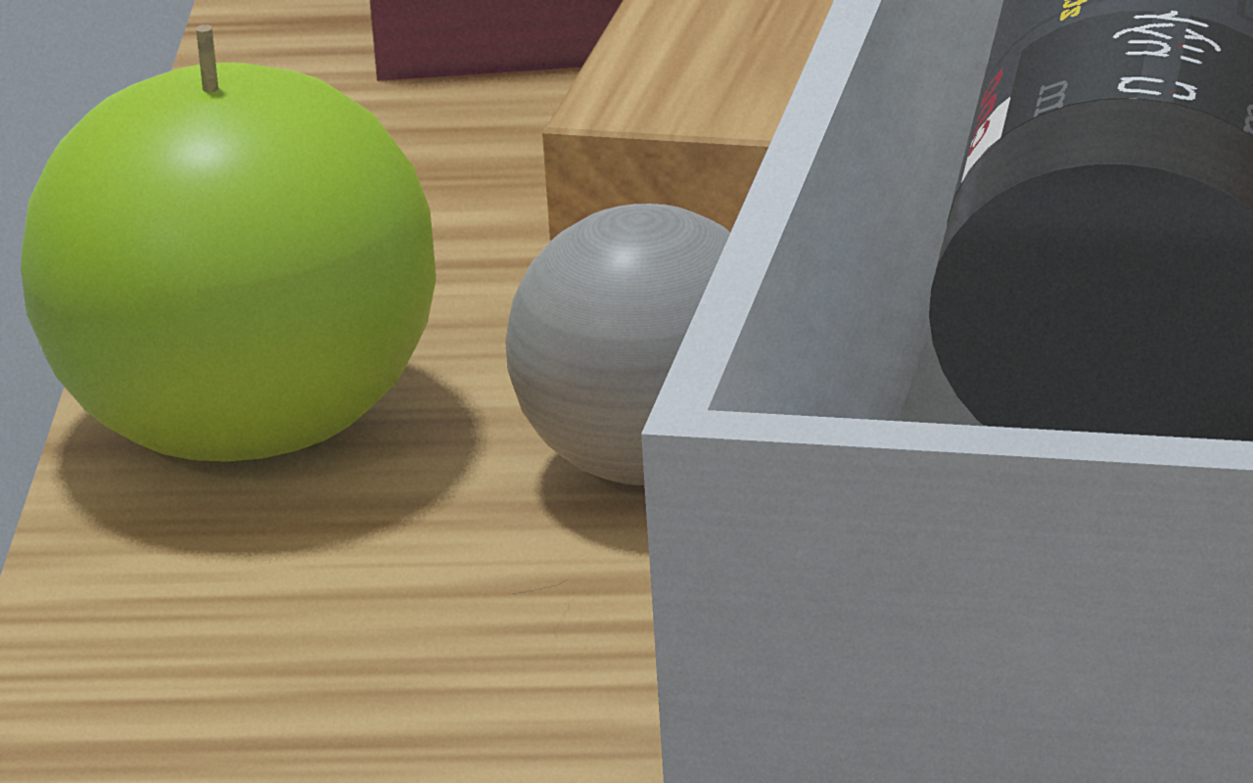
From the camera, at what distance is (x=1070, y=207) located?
0.61 meters

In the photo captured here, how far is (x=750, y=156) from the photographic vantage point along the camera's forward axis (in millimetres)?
790

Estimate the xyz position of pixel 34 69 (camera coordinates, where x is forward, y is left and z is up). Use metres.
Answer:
(0.899, 0.109, 0.059)

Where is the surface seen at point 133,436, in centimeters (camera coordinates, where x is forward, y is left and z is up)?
(74.6, 7.6, -0.7)

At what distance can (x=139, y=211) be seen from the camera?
0.73 m

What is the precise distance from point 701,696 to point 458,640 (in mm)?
93

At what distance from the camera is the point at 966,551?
0.60 m

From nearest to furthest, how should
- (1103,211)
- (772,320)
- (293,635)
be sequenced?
(1103,211), (772,320), (293,635)

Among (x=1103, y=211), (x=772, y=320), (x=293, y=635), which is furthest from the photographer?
(x=293, y=635)

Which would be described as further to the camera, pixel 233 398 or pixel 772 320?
pixel 233 398

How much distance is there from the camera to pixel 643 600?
0.72 metres

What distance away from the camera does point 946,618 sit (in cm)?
61.0

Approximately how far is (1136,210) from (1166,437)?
0.098 ft

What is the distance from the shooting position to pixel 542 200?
0.84m

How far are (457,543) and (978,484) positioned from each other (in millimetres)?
152

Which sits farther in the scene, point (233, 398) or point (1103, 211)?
point (233, 398)

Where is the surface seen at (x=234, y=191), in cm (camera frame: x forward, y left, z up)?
(72.7, 5.8, 3.0)

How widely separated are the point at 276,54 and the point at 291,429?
169mm

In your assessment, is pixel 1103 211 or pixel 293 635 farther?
pixel 293 635

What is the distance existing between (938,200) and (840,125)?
0.09 meters

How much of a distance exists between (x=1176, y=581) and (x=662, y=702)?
0.230ft

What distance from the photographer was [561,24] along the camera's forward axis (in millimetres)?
879

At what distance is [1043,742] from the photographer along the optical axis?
2.022 ft
